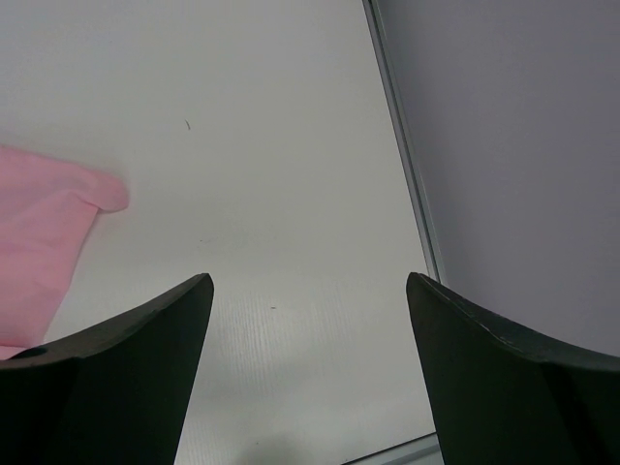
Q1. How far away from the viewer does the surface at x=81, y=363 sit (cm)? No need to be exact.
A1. Its depth is about 7 centimetres.

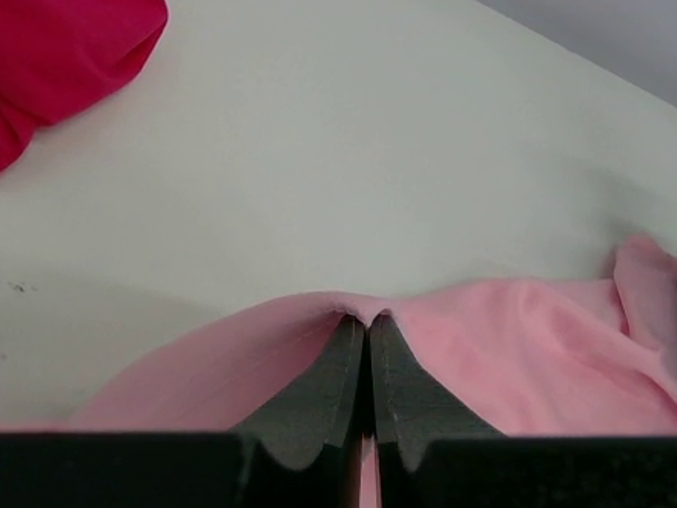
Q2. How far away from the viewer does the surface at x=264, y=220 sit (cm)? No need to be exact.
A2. Its depth is about 36 centimetres.

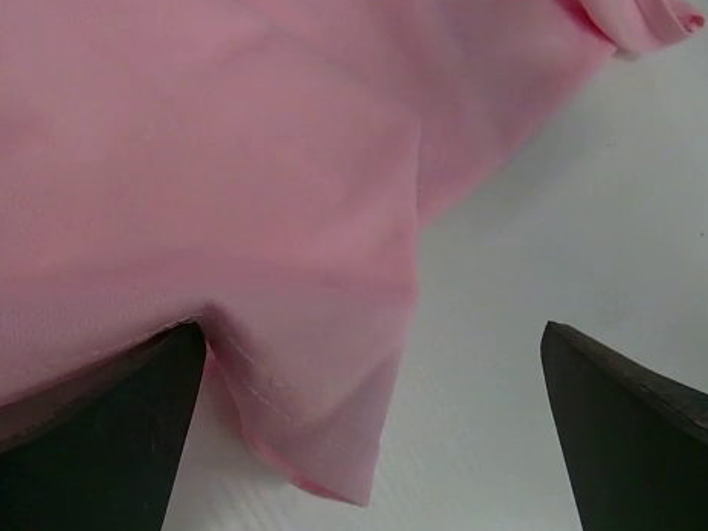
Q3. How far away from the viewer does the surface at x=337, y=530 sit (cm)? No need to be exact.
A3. Its depth is about 19 centimetres.

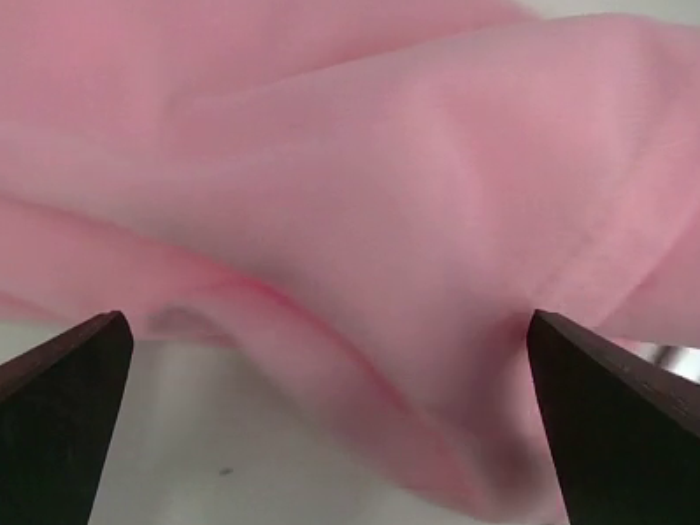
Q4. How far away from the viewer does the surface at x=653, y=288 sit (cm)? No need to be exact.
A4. Its depth is about 17 centimetres.

